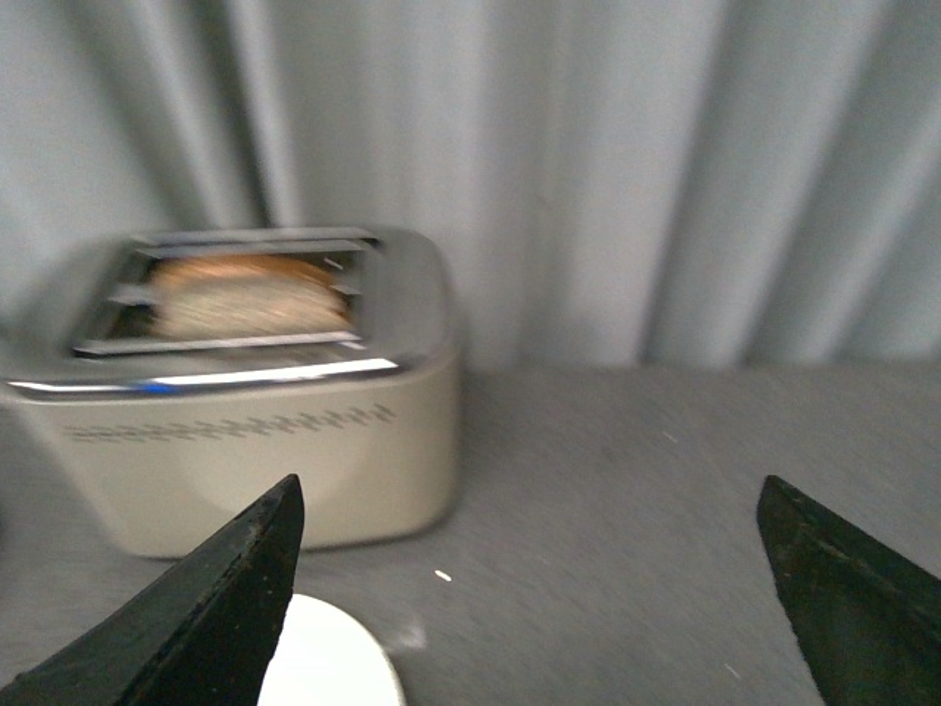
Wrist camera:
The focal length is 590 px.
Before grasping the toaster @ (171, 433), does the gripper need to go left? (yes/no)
yes

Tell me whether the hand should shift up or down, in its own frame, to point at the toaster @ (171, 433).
down

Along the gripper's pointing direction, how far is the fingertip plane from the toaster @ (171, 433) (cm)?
~17 centimetres

